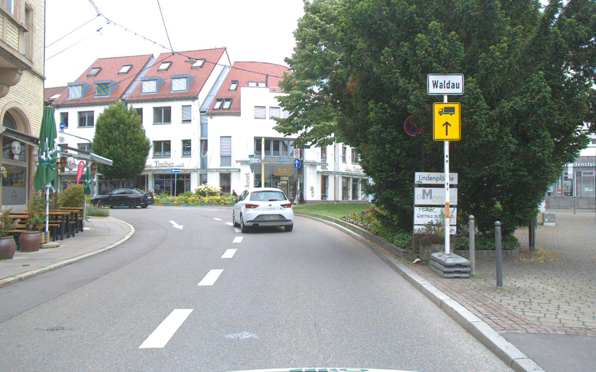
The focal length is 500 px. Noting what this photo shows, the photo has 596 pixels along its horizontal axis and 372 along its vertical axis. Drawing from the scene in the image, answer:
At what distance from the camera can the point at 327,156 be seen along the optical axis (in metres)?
52.4

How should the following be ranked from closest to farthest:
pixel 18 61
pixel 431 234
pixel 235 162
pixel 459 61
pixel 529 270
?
pixel 529 270, pixel 431 234, pixel 459 61, pixel 18 61, pixel 235 162

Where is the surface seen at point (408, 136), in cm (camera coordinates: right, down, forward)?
(219, -93, 1047)

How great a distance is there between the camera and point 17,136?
15.9 metres

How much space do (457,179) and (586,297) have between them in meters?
3.24

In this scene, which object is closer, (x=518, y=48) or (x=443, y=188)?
(x=518, y=48)

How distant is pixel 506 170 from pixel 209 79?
44.9 metres

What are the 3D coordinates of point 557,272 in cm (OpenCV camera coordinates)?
(421, 141, 829)

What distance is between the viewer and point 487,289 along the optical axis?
6.84 meters

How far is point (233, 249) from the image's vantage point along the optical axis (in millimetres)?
12400

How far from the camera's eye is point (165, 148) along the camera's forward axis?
5412cm

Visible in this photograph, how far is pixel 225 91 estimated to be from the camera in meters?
50.8

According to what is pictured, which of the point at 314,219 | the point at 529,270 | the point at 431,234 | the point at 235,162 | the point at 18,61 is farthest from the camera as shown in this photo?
the point at 235,162

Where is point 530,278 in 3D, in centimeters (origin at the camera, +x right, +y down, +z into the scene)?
(350, 140, 772)

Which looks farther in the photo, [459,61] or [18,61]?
[18,61]

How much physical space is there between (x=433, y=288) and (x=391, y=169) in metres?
3.77

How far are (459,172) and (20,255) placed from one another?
9.79 m

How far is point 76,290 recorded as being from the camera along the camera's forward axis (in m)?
7.79

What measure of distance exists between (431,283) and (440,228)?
2.13 meters

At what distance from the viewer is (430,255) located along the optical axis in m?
9.00

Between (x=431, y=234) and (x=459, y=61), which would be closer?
(x=431, y=234)

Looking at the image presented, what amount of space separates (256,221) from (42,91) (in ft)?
30.5

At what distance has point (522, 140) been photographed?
32.6ft
